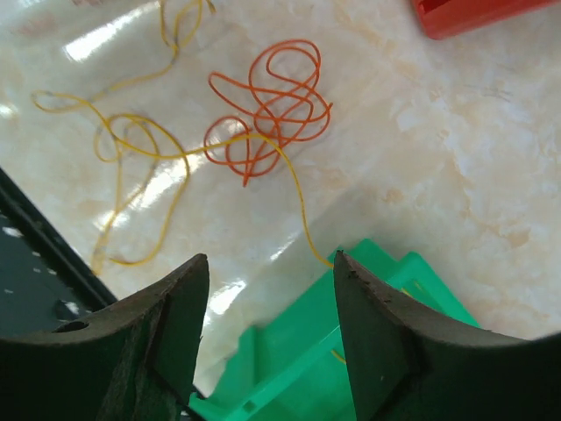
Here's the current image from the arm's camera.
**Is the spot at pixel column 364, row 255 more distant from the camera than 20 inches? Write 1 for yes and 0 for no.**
0

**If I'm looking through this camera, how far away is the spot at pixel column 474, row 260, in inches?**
10.7 inches.

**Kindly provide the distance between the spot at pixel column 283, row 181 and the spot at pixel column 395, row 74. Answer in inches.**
4.2 inches.

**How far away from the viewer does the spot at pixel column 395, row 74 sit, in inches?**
9.3 inches.

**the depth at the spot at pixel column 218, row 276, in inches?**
10.0 inches.

